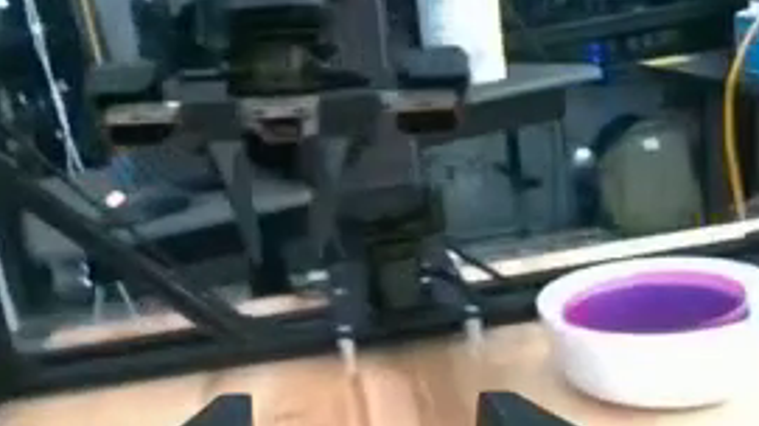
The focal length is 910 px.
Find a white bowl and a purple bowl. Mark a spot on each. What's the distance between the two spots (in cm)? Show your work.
White bowl: pixel (676, 368), depth ≈ 56.0 cm
Purple bowl: pixel (656, 301), depth ≈ 64.1 cm
Difference in the image plane ≈ 4.4 cm
Depth difference = 64.1 − 56.0 = 8.1 cm
Total distance = √(difference in the image plane² + depth difference²) = √(4.4² + 8.1²) = 9.2 cm
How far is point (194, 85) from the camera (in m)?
0.435
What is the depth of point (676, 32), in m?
3.294
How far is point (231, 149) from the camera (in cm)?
43.1
